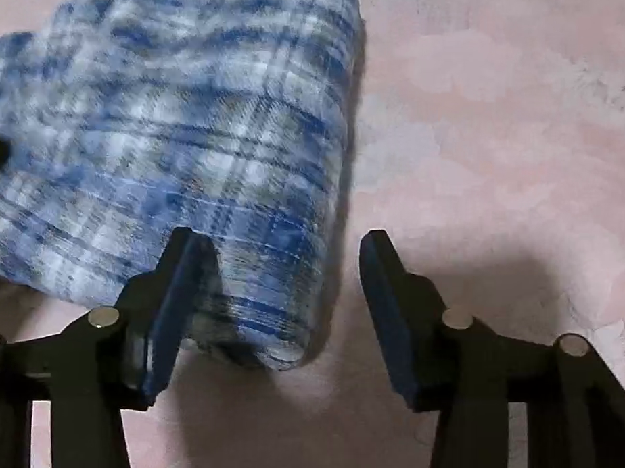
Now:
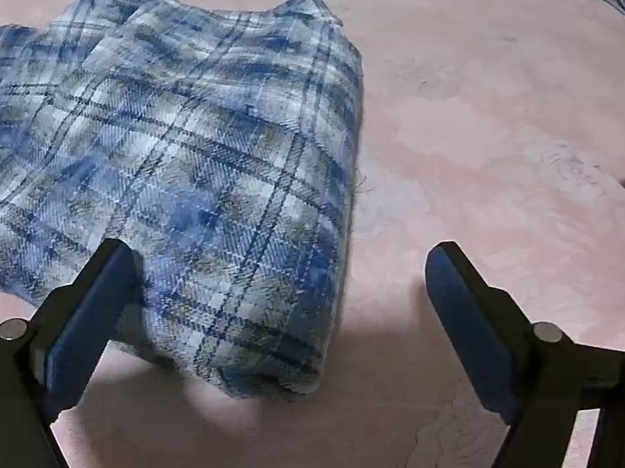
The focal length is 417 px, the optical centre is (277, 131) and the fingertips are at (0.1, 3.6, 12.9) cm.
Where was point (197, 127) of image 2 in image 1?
[161, 114]
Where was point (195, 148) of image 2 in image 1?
[160, 136]
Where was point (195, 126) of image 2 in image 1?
[159, 113]
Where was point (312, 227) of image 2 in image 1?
[279, 189]
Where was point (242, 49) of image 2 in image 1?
[221, 18]
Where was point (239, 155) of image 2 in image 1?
[201, 132]
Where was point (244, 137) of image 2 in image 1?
[206, 112]
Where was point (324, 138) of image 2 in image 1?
[295, 94]
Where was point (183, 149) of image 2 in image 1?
[150, 140]
